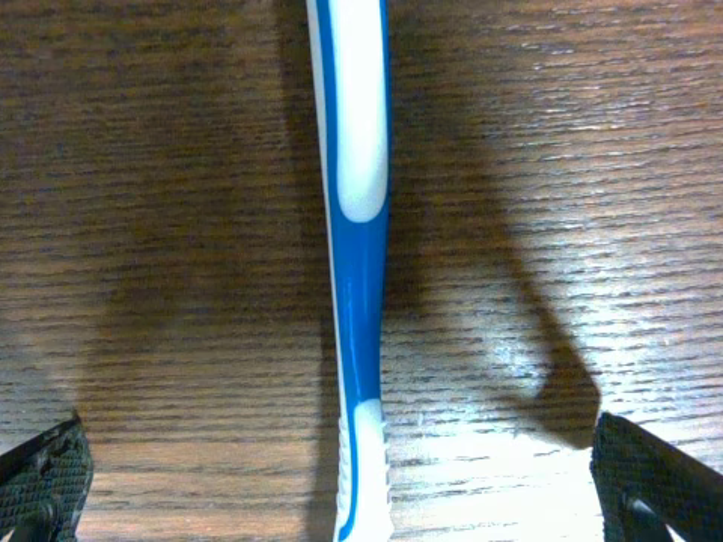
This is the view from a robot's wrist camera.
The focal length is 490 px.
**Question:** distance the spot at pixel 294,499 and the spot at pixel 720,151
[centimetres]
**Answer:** Looks like 10.2 centimetres.

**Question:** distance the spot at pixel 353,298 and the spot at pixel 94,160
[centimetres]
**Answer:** Looks like 4.7 centimetres.

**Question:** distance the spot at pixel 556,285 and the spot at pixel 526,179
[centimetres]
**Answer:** Looks like 2.1 centimetres.

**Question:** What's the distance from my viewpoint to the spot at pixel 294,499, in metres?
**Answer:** I'd say 0.103 metres.

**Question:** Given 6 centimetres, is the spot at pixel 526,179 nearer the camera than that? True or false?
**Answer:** false

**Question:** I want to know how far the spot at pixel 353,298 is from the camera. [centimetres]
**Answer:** The spot at pixel 353,298 sits about 7.8 centimetres away.

